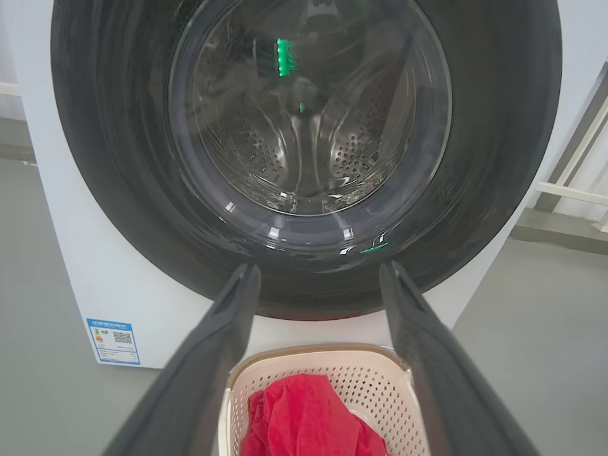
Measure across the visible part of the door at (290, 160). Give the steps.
Actual size ≈ 47.5 cm
Edges: (75, 160), (541, 160)
Apparent size = 541 - 75 = 466 px
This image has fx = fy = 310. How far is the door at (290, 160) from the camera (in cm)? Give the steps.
Depth = focal length × actual size / apparent size = 310 × 47.5 / 466 = 31.6 cm
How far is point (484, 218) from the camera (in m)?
0.352
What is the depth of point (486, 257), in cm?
44.4
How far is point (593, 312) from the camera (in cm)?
96.5
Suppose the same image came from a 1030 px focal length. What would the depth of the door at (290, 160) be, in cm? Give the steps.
Depth = focal length × actual size / apparent size = 1030 × 47.5 / 466 = 105.0 cm
